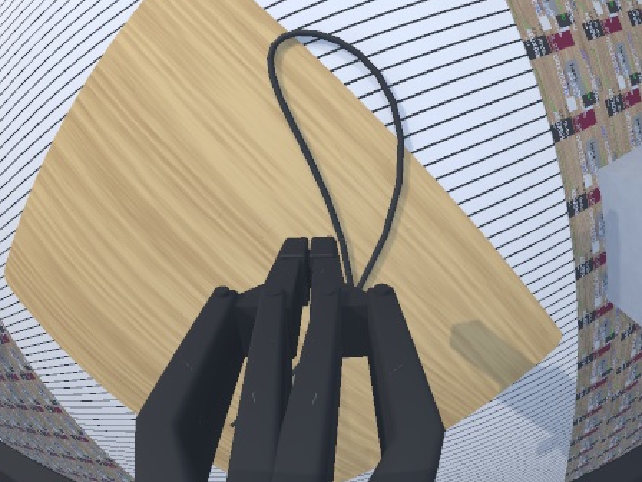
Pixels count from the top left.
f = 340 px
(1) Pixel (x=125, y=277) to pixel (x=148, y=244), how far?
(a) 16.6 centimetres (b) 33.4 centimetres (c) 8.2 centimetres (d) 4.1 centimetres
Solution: (d)
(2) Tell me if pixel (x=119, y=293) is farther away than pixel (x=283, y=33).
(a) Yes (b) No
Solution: (a)
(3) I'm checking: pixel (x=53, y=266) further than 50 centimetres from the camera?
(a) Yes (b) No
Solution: (b)
